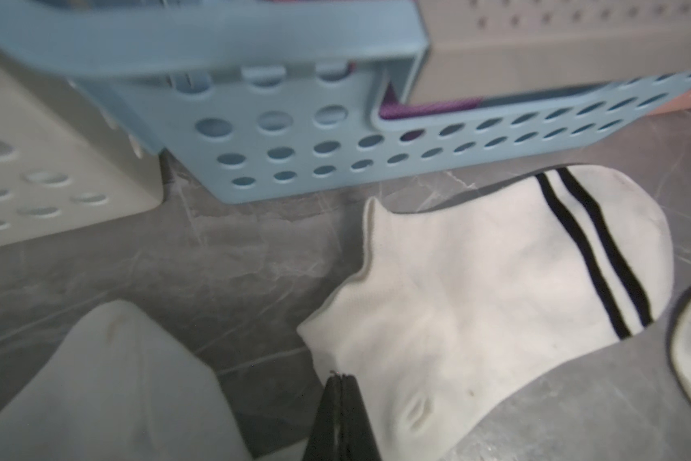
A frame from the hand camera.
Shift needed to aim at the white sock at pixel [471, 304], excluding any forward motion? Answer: Right 5.2 cm, up 1.2 cm.
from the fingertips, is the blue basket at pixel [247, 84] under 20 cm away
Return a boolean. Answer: True
